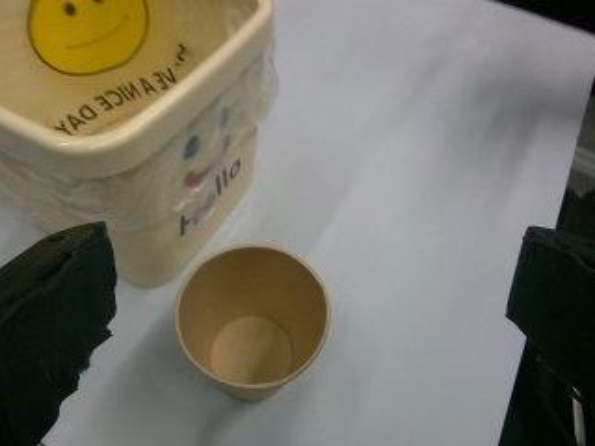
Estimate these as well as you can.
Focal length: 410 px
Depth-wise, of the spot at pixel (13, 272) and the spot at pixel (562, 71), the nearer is the spot at pixel (13, 272).
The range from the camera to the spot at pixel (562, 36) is 51.8 cm.
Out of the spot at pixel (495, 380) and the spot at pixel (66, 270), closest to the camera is the spot at pixel (66, 270).
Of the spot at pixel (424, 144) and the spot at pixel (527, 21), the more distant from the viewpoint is the spot at pixel (527, 21).
